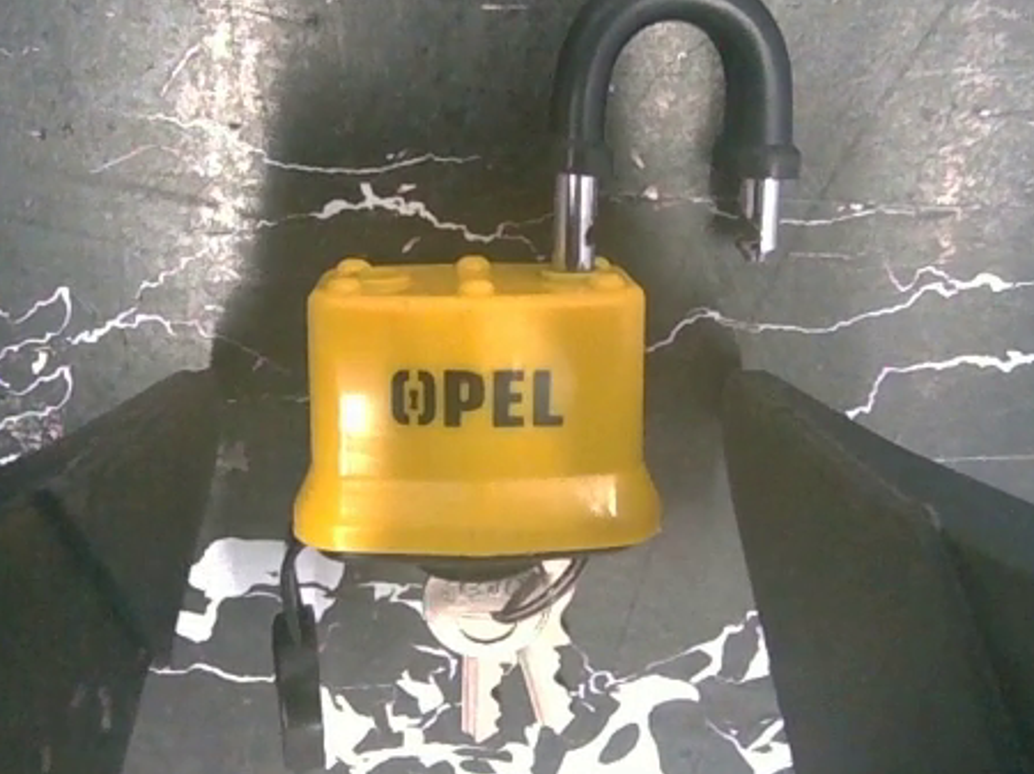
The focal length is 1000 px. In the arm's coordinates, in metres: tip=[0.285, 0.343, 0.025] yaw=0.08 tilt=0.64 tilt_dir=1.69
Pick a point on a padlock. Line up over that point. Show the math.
Padlock: at (476, 476)
Going straight down, the gripper lands at: (469, 390)
Error right in the picture ≈ 0.002 m
Error up in the picture ≈ -0.003 m
Picture right, in the arm's axes = (cos(yaw), sin(yaw)) = (cos(0.08), sin(0.08)) = (0.997, 0.080)
Picture up, in the arm's axes = (-sin(yaw), cos(yaw)) = (-0.080, 0.997)
Move = error right × picture right + error up × picture up = 0.002 × (0.997, 0.080) + (-0.003) × (-0.080, 0.997) = (0.002, -0.003) m
Target = tip + move = (0.285, 0.343) + (0.002, -0.003) = (0.287, 0.340) m
Length of the move = √(0.002² + (-0.003)²) = 0.004 m
Already lined up (within 0.02 m)? 0.004 < 0.02, so yes
